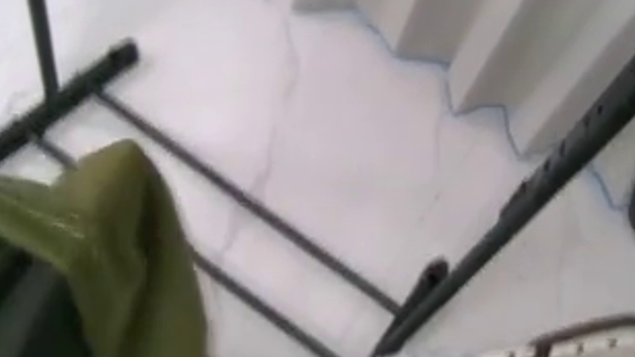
Is the camera more than 7.8 ft away from the spot at pixel column 262, row 320? Answer yes or no.
Answer:
no
the camera and the spot at pixel column 549, row 287 less than 3 ft apart? Answer yes or no.
Answer:
no
How much farther than the spot at pixel column 456, row 244 is the spot at pixel column 361, row 31 from the camera in feet?
Answer:
around 0.8 ft
Judge whether the spot at pixel column 592, row 31 lies more than 5 ft away from the camera. Answer yes or no.
Answer:
no
How far away does the spot at pixel column 314, row 316 sit from the point where this was shot in feet?
Answer:
around 3.6 ft
What's the camera's distance to the spot at pixel column 328, row 232 in feet?
Answer:
around 3.9 ft
Say how far the spot at pixel column 314, row 316 is from the spot at pixel column 456, row 244. (in feet)
Answer:
around 1.1 ft
